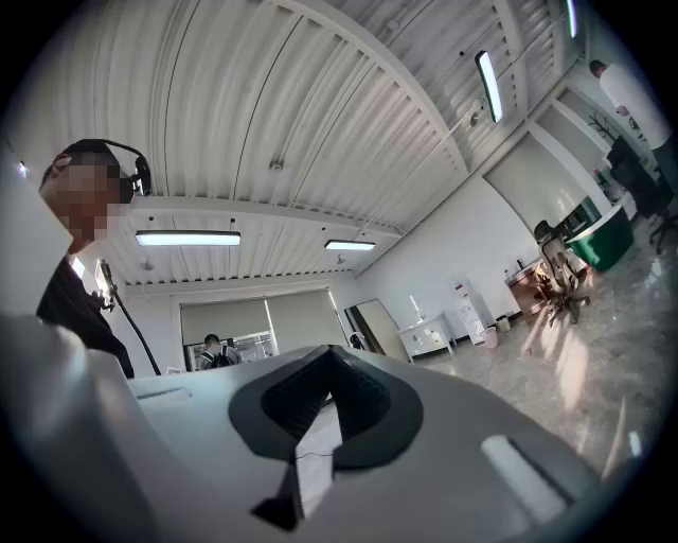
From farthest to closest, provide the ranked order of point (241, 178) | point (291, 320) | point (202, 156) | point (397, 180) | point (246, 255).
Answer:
point (291, 320) > point (246, 255) > point (397, 180) > point (241, 178) > point (202, 156)

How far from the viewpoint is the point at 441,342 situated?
2.73 meters

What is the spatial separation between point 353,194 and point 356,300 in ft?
10.36

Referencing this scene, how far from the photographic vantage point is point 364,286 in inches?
196.59

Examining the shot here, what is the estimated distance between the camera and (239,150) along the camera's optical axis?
1.19 m

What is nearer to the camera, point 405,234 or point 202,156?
point 202,156

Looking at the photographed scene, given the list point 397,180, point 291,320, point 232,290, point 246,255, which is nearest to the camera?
point 397,180

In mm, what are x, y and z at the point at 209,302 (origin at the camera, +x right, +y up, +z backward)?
(-2539, -697, -2733)

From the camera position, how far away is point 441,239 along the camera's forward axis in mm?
3109

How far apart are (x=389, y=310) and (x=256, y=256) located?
364.8cm

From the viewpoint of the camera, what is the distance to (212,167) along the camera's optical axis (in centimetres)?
119.5

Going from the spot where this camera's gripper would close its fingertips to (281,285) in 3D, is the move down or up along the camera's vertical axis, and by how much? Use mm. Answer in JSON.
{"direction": "down", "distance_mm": 362}

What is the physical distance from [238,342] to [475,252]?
16.731 ft

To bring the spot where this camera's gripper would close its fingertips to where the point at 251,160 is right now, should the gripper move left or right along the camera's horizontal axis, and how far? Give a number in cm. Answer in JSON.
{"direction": "left", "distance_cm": 82.5}

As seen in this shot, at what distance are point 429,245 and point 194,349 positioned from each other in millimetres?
5397

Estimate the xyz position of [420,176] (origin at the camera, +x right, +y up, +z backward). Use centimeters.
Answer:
(150.7, 160.9, -236.1)

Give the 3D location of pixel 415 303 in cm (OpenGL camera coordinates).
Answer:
(204.5, -87.9, -366.9)

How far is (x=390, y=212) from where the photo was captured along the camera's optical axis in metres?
3.03

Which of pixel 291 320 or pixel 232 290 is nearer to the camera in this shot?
pixel 232 290

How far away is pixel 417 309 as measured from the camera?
3611 mm

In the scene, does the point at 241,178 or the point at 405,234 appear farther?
the point at 405,234

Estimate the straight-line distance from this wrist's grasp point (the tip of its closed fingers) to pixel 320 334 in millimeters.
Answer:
3956

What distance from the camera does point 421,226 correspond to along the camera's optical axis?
346.5 centimetres

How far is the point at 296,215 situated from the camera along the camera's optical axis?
203.9 cm

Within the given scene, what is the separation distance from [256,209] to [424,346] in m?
3.99

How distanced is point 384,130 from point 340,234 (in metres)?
1.95

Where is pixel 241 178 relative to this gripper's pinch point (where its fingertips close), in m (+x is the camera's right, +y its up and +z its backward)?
(-0.995, 1.025, -1.341)
